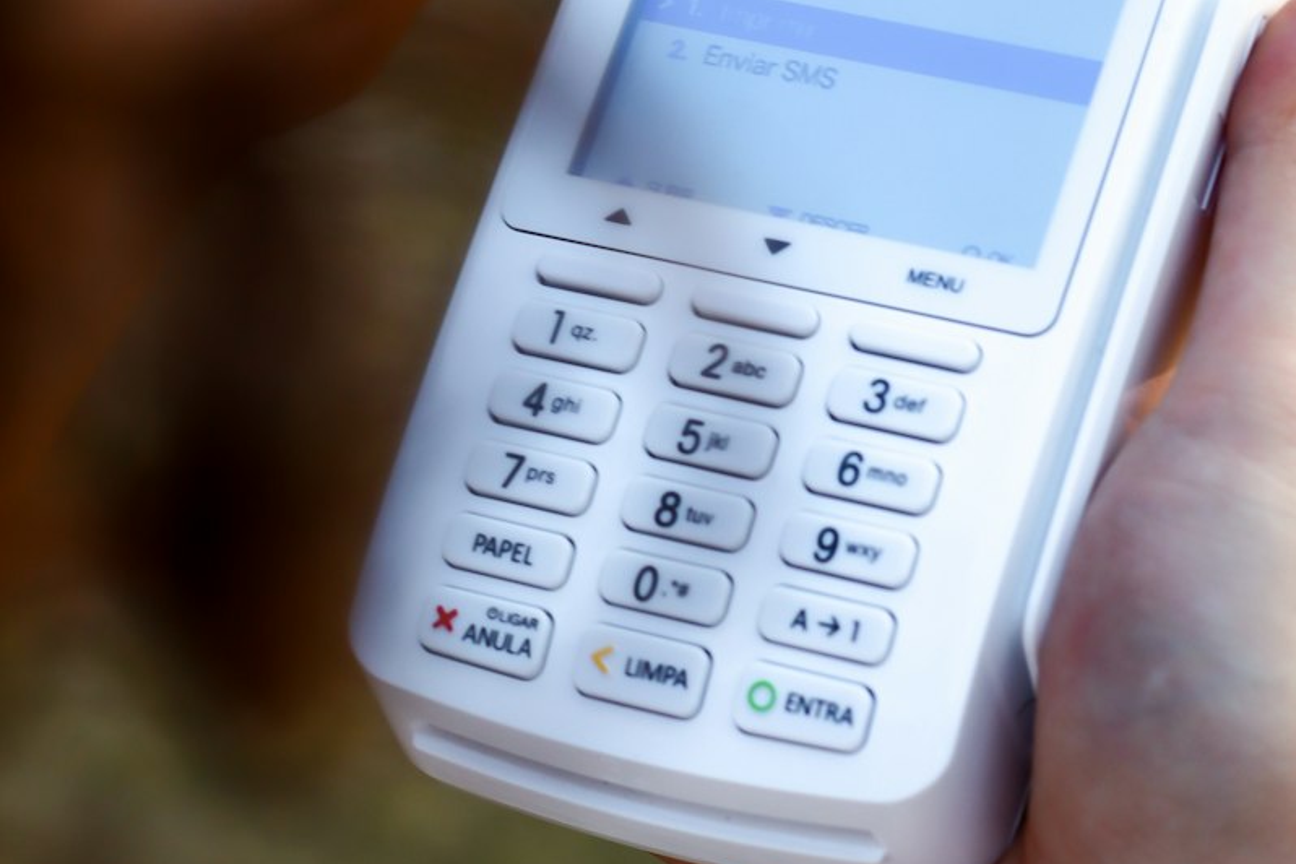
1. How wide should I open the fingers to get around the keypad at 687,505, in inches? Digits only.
2.2
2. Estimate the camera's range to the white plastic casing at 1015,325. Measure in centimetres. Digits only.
45.9
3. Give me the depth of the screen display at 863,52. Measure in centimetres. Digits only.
48.6
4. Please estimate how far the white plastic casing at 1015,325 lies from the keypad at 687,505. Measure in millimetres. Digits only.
45
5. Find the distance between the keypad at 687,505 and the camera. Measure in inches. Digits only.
18.2
